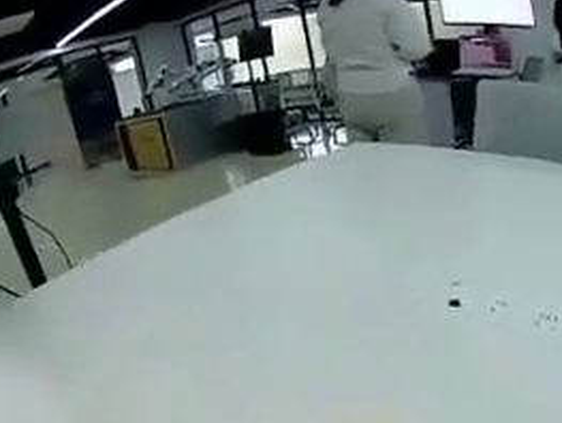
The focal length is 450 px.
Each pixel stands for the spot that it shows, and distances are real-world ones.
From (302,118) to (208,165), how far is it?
103.8cm

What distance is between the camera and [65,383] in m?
0.34

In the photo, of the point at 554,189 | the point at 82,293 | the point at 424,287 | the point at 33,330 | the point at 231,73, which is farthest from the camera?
the point at 231,73

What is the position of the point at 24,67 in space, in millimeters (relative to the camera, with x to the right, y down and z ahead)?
(-3101, -2022, 4872)

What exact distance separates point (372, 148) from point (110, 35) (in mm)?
5340

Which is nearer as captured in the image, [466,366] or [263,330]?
[466,366]

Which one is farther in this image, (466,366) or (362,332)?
(362,332)

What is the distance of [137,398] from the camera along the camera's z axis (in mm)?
306

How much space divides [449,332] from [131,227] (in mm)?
2852

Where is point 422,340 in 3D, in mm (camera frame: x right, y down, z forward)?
(111, 95, 327)

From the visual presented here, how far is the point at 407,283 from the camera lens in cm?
41.8

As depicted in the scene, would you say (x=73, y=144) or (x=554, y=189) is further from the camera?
(x=73, y=144)

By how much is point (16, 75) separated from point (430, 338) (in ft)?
19.47

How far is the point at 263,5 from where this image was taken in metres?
4.75

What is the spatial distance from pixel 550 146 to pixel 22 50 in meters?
6.00

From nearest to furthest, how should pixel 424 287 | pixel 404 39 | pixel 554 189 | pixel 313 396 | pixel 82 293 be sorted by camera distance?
pixel 313 396
pixel 424 287
pixel 82 293
pixel 554 189
pixel 404 39

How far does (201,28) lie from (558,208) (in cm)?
541.9

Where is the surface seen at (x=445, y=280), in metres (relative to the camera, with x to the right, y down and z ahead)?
(0.158, 0.060, 0.409)

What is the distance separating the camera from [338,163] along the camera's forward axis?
927mm

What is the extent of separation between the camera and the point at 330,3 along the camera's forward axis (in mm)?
1412

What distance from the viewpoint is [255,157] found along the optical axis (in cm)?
441.8

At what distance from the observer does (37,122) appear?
199.63 inches

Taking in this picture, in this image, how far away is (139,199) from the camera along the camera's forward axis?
144.45 inches
